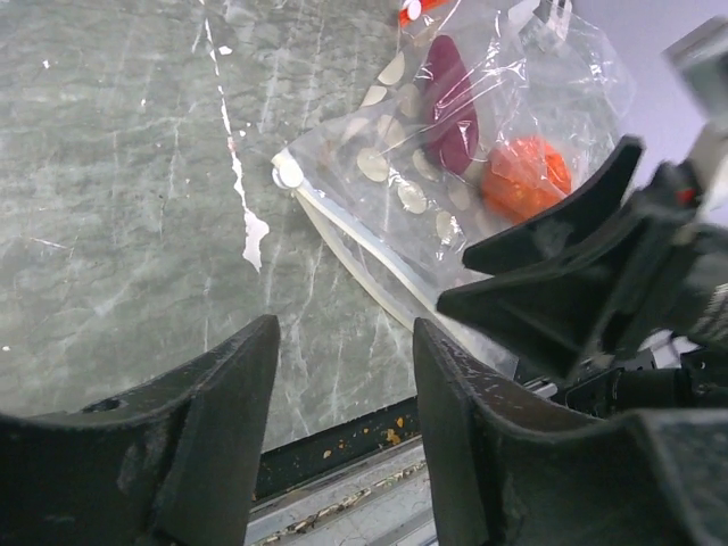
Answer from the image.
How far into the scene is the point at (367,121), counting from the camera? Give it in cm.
It's about 35.4 centimeters away.
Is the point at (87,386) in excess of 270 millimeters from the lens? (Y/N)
N
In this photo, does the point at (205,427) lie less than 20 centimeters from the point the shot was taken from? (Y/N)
Y
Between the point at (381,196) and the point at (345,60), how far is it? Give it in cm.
It comes to 11.6 centimeters.
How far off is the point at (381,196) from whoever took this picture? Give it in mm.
It's roughly 342 millimeters from the lens.
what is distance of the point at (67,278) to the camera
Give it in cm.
Approximately 21.2 centimeters.
